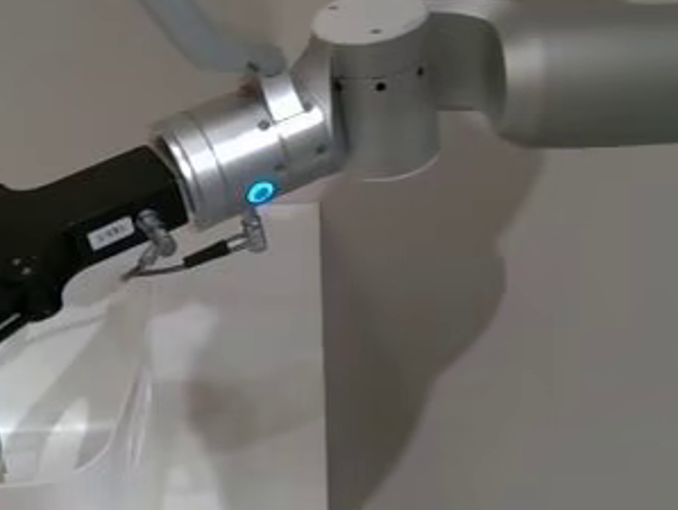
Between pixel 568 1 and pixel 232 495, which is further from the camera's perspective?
pixel 568 1

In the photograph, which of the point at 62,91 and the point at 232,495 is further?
the point at 62,91

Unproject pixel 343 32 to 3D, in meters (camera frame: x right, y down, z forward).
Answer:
(0.002, -0.102, 0.415)

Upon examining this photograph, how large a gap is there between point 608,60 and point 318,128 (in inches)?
5.14

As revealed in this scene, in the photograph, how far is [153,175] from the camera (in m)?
0.413

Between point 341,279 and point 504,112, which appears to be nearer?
point 504,112

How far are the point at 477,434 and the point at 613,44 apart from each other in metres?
0.693

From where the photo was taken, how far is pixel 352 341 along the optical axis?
3.070ft

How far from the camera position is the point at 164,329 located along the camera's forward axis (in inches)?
26.59

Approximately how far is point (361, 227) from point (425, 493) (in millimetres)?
357

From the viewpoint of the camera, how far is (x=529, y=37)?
382 millimetres

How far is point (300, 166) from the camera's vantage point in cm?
42.7

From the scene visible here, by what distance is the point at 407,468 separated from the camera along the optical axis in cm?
102.2

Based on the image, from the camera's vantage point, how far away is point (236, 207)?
422mm

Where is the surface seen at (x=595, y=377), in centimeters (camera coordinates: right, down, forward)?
(27.5, 13.2, 97.4)

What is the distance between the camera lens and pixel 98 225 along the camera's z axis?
1.298 ft

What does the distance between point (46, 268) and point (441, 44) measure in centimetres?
20.6

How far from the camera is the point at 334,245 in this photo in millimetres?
880

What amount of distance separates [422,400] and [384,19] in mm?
624

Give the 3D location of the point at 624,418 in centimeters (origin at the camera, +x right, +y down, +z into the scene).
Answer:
(31.6, 18.2, 100.4)

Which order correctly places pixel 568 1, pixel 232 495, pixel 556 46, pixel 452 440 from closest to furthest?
1. pixel 556 46
2. pixel 232 495
3. pixel 568 1
4. pixel 452 440

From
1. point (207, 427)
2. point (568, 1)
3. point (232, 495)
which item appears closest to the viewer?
point (232, 495)

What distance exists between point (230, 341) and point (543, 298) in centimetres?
38.7
